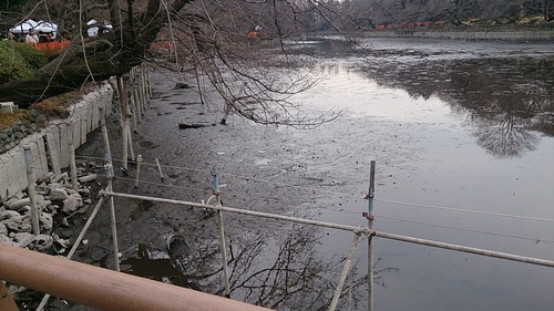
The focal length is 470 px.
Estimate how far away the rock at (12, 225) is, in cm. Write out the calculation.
Edges: (2, 221), (23, 221)
True size ≈ 33.2 cm
Size in the image = 23 - 2 = 21 px
Depth = focal length * true size / size in the image = 470 * 33.2 / 21 = 743.0 cm
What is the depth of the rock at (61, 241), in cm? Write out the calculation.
Edges: (52, 236), (70, 243)
True size ≈ 31.6 cm
Size in the image = sqrt((70 - 52)^2 + (243 - 236)^2) = 19 px
Depth = focal length * true size / size in the image = 470 * 31.6 / 19 = 781.7 cm
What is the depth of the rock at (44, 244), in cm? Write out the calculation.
Edges: (33, 243), (52, 243)
True size ≈ 30.6 cm
Size in the image = 52 - 33 = 19 px
Depth = focal length * true size / size in the image = 470 * 30.6 / 19 = 756.9 cm
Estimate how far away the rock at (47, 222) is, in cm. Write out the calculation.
Edges: (46, 212), (46, 230)
True size ≈ 30.1 cm
Size in the image = 230 - 212 = 18 px
Depth = focal length * true size / size in the image = 470 * 30.1 / 18 = 785.9 cm
